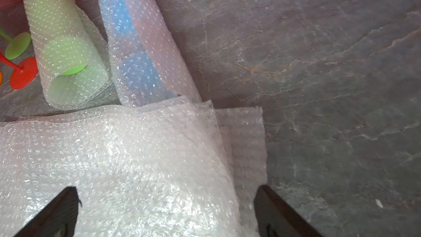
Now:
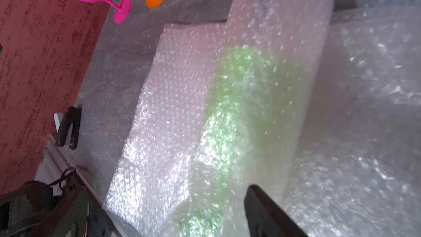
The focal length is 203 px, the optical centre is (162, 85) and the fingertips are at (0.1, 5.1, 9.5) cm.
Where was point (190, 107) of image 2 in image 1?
[2, 217]
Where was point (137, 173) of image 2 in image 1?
out of view
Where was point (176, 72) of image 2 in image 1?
out of view
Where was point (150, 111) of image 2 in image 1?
out of view
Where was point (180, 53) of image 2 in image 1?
out of view
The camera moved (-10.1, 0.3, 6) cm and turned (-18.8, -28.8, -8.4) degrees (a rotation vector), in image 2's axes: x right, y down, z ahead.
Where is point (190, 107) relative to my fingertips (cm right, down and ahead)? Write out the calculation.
Match in image 1: (2, 217)
Lens distortion: small
Corrected for the turn = (2, 217) rotated by (18.8, 28.8, 8.4) degrees = (129, 109)
Parallax in x = 129 − 190 = -61 px
Pixels from centre = 129 − 162 = -33 px
Depth = (focal length × move right − pixels from centre × move ahead) / parallax = (203 × (-10.1) − (-33) × 6) / (-61) = (-2050.3 − (-198)) / (-61) = -1852.3 / (-61) = 30.4 cm
Right of the camera ≈ 4.2 cm
Down from the camera ≈ 3.1 cm
Offset = (right, down, depth) − fingertips = (4.2, 3.1, 30.4) − (0.1, 5.1, 9.5) = (4.1, -2.0, 20.9) cm
Would the fingertips close on that exact spot? no
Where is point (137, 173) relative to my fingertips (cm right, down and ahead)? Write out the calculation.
Match in image 1: out of view, so can't triangulate
Depth ≈ 32.0 cm
Right of the camera ≈ -4.1 cm
Down from the camera ≈ 13.0 cm
Offset = (right, down, depth) − fingertips = (-4.1, 13.0, 32.0) − (0.1, 5.1, 9.5) = (-4.2, 7.9, 22.5) cm
Would the fingertips close on that exact spot? no
